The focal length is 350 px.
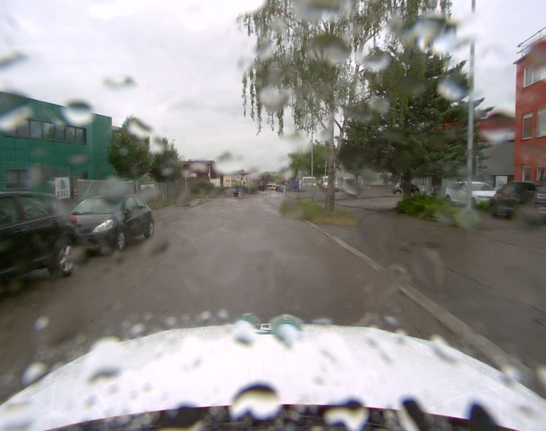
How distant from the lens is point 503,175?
28067 millimetres

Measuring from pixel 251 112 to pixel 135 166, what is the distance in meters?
23.3

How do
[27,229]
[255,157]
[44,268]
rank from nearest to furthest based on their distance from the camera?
[27,229] < [44,268] < [255,157]

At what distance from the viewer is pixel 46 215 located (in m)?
6.24

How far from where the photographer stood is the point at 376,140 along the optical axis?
632 inches

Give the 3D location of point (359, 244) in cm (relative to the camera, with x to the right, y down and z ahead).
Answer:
(224, 72, 931)

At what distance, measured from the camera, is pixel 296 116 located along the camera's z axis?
1899 centimetres

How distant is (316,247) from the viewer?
931 cm

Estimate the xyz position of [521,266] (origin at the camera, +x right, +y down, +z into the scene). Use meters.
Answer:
(4.31, 0.86, 6.32)

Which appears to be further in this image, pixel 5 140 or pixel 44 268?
pixel 5 140

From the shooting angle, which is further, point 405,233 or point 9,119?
point 9,119

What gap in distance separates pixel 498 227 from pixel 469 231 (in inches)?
54.5

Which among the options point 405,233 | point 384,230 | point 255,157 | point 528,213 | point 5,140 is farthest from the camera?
point 255,157

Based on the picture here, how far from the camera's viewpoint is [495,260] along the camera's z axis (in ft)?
22.6

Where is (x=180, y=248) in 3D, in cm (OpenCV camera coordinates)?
(-240, 84, 908)

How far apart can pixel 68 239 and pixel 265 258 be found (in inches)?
157

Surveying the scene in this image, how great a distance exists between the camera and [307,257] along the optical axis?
790 centimetres

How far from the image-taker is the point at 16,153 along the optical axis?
85.6 feet

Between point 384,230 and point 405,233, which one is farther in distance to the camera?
point 384,230

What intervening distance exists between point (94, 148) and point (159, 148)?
10255mm

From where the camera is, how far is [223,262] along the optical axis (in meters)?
7.35

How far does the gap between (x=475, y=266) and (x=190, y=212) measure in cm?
1889

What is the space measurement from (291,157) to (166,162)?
2259 cm
